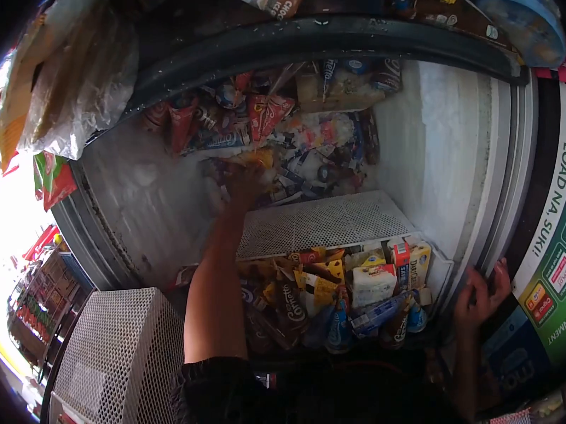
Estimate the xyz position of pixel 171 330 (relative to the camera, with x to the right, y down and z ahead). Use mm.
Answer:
(-161, 165, 245)

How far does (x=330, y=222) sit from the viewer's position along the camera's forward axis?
1.524 feet

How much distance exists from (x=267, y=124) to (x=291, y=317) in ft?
1.311

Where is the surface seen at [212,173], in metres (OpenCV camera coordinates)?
(-0.213, -0.116, 0.625)

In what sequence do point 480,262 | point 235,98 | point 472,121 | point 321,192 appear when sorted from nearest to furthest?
point 472,121 < point 480,262 < point 235,98 < point 321,192

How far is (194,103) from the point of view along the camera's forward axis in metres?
0.330

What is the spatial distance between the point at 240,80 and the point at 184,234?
38.1 cm

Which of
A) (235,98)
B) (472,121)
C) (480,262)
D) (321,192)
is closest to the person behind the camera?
(472,121)

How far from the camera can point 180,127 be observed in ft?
1.207

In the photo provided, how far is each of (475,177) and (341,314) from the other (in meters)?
0.317

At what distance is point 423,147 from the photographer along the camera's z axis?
1.072ft

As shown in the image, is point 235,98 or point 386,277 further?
point 235,98

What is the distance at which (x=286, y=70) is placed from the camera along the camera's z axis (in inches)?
11.45

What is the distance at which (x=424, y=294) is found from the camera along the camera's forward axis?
339mm

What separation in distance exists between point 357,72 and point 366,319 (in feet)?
1.495

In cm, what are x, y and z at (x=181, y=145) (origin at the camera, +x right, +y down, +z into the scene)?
(-22.5, -14.5, 42.8)

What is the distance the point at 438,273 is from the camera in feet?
1.031

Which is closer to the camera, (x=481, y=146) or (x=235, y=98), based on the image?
(x=481, y=146)

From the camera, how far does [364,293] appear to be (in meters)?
0.331

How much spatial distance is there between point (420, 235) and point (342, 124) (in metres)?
0.401

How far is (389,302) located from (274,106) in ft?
1.445

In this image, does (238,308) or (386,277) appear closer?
(238,308)

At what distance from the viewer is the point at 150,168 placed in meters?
0.375
